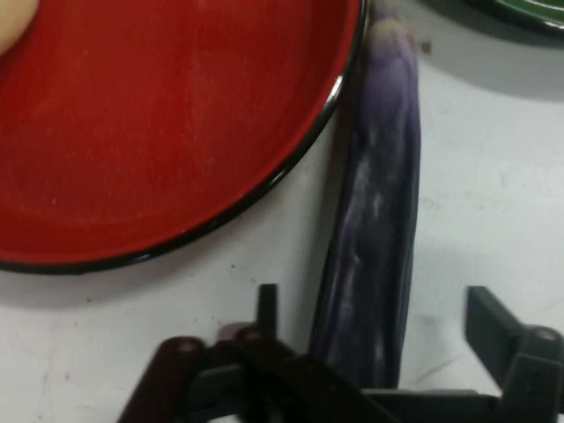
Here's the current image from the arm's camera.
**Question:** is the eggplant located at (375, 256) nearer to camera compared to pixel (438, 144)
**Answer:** yep

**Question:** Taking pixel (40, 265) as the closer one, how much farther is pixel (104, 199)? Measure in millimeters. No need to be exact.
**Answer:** approximately 34 millimetres

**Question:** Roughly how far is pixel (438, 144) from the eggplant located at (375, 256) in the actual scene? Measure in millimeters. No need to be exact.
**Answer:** approximately 67 millimetres

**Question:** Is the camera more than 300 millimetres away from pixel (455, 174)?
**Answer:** nope

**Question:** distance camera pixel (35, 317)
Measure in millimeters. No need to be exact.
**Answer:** approximately 233 millimetres

